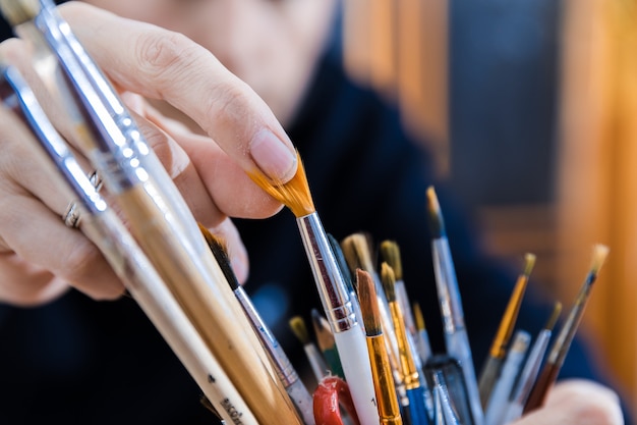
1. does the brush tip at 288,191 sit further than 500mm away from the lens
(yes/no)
No
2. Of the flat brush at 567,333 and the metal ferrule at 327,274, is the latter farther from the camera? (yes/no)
No
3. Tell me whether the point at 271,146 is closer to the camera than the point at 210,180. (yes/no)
Yes
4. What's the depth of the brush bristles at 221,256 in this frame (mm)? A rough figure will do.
304mm
